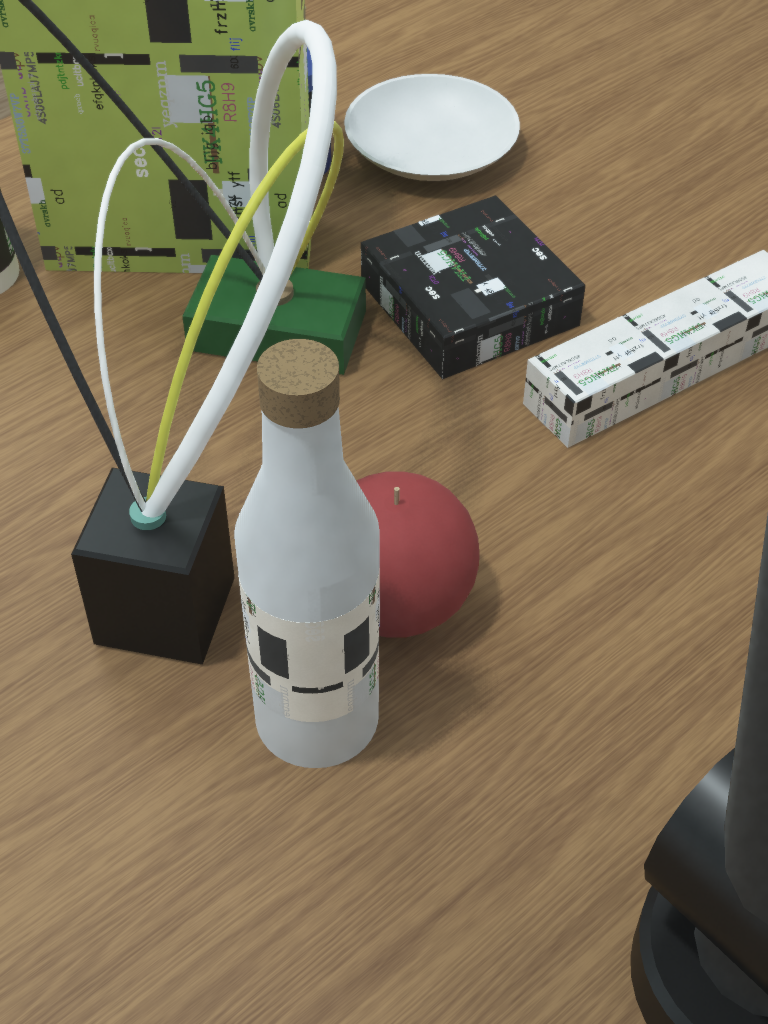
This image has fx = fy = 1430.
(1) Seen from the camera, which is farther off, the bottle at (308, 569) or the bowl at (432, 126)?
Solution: The bowl.
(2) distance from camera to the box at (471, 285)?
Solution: About 34 inches.
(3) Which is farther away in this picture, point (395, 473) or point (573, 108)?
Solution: Point (573, 108).
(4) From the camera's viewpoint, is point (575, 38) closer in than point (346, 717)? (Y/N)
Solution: N.
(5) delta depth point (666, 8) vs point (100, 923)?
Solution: About 20 inches.
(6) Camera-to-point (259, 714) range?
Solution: About 26 inches.
